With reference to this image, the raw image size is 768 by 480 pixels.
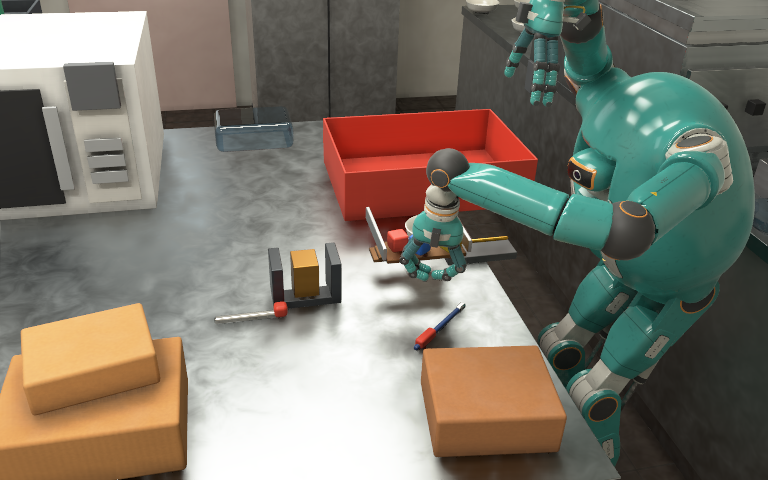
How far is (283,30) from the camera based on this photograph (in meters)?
3.661

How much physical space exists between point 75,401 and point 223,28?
367.8 cm

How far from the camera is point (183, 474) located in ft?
3.458

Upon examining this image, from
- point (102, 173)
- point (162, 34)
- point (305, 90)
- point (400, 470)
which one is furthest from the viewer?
point (162, 34)

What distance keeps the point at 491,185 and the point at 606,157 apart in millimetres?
482

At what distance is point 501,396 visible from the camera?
110.1 cm

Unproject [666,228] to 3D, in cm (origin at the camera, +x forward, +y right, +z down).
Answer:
(113.9, 45.4, -1.8)

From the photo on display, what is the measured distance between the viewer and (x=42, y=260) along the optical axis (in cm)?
152.3

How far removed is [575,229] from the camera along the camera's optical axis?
1095mm

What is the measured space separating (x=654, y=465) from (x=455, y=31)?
128.67 inches

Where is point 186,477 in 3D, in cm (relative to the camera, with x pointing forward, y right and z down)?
(104.9, -29.3, 35.2)

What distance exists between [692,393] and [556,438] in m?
1.120

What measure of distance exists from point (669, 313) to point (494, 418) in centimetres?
79.3

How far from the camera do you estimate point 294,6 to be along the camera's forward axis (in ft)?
11.847

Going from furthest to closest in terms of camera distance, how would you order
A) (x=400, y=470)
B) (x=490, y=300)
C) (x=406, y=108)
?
(x=406, y=108), (x=490, y=300), (x=400, y=470)

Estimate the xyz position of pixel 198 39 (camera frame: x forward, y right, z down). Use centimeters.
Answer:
(432.8, -113.3, -122.5)

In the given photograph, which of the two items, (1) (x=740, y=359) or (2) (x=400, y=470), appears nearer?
(2) (x=400, y=470)

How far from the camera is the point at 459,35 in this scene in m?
4.703

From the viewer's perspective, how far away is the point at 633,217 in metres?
1.083

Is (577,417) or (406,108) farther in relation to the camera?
(406,108)

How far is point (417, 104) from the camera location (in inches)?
186.92

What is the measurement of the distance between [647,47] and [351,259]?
1148 mm

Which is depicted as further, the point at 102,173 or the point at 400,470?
the point at 102,173
